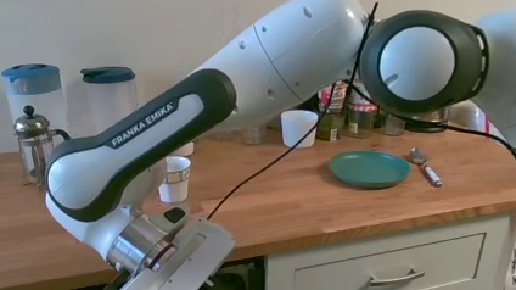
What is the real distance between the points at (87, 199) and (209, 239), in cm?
21.3
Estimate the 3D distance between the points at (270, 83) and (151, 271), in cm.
30.1
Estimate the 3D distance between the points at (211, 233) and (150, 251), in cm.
10.3
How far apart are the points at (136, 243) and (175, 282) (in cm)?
7.5
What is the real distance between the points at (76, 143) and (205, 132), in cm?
15.2
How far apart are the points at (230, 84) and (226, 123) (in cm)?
4.5
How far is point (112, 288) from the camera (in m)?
0.640
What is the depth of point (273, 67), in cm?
54.6
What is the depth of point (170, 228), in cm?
68.8
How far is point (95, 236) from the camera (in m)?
0.664
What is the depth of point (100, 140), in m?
0.555
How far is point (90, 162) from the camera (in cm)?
55.3
